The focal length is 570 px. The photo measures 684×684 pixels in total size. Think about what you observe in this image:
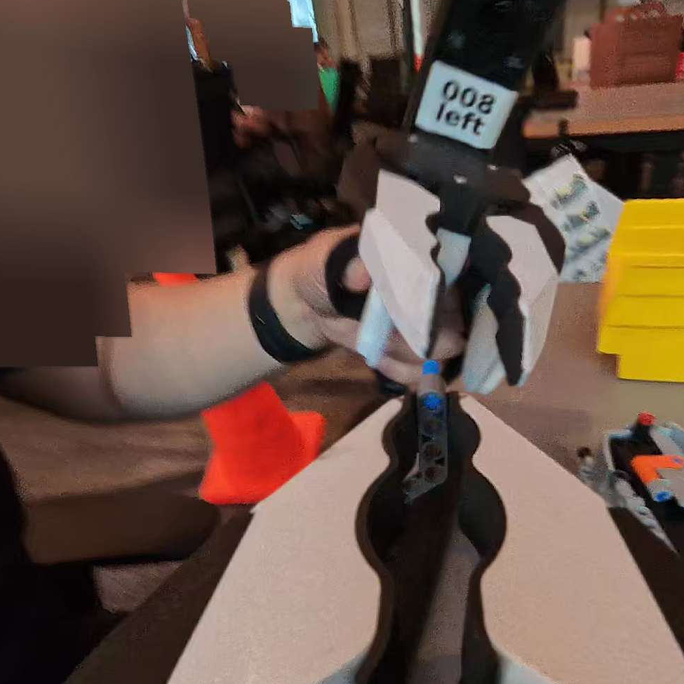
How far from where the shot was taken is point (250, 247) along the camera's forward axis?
3.478 m

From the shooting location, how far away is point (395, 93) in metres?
4.474

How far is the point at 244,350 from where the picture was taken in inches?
14.90

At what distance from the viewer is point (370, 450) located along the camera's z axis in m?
0.110

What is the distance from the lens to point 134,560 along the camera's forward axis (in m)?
0.493

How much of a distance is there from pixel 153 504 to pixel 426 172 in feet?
1.411

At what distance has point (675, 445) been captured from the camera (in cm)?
25.9

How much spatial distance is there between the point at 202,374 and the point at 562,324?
36.8 cm

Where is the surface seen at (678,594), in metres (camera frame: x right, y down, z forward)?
(0.046, 0.035, 0.067)

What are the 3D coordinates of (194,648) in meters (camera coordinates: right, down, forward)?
(-0.019, 0.039, 0.070)

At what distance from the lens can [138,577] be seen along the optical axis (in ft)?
4.309

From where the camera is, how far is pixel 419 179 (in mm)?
248

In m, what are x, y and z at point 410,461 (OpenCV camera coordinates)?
(0.016, 0.027, 0.125)

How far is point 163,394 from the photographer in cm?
42.4
